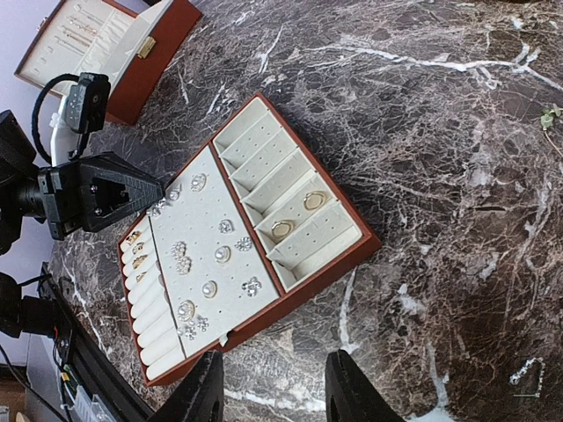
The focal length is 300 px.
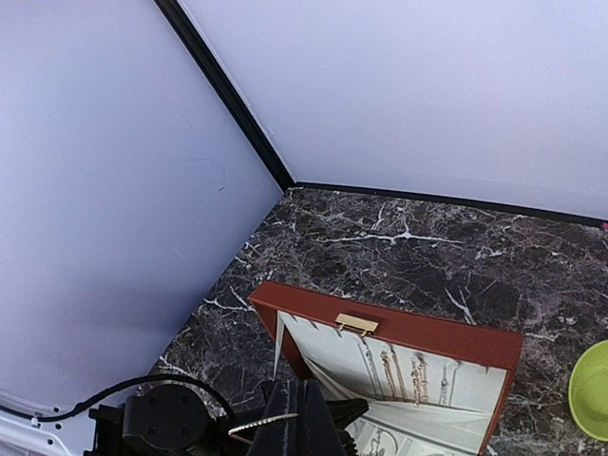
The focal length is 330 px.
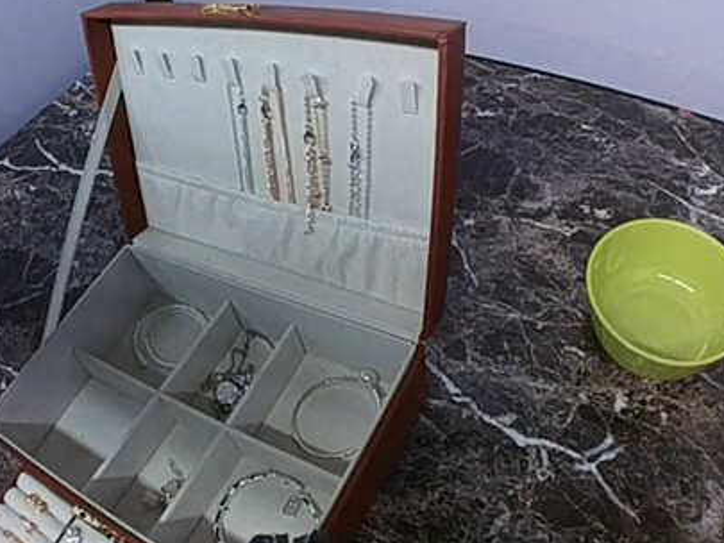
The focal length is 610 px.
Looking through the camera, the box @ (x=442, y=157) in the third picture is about 28 centimeters away.
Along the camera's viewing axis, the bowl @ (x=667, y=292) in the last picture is 39 centimeters out.
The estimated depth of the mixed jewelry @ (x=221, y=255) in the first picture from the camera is 20 centimeters.
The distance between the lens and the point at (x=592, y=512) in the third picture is 32 centimeters.
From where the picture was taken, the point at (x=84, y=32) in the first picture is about 46 centimeters away.
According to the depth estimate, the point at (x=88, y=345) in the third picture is 40 centimeters from the camera.
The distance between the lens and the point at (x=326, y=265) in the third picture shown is 36 centimeters.
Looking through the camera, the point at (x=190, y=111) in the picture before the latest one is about 65 centimeters away.
